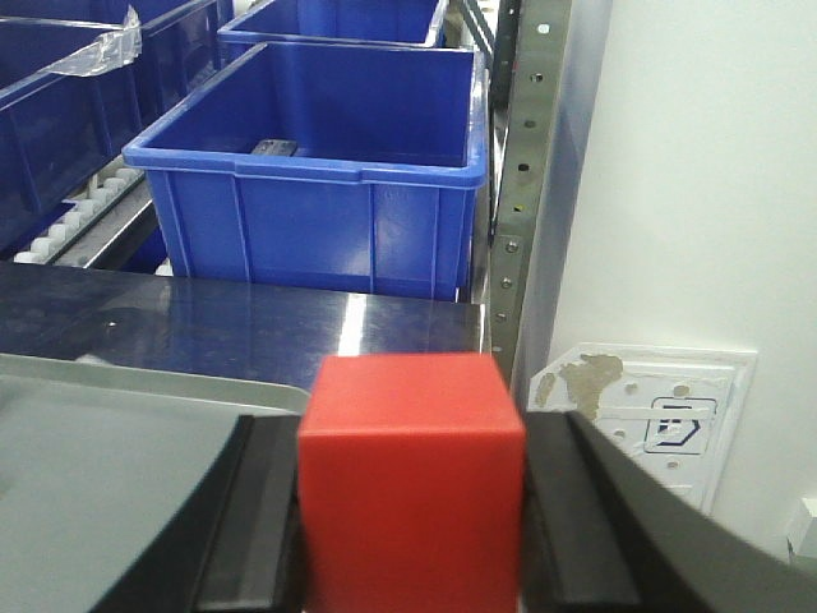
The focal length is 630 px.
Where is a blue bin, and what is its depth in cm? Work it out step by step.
Location: (367, 211)
Opposite edges: (129, 145), (484, 177)
Span in pixels = √((484 - 129)² + (177 - 145)²) = 356 px
Real span ≈ 34.1 cm
Depth = focal length × real span / span in pixels = 630 × 34.1 / 356 = 60.3 cm
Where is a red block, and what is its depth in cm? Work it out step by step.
Location: (412, 439)
Opposite edges: (299, 483), (521, 483)
Span in pixels = 521 - 299 = 222 px
Real span ≈ 3.1 cm
Depth = focal length × real span / span in pixels = 630 × 3.1 / 222 = 8.8 cm
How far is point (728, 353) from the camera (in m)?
0.875
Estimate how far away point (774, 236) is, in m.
0.797
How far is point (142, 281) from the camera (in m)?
0.650
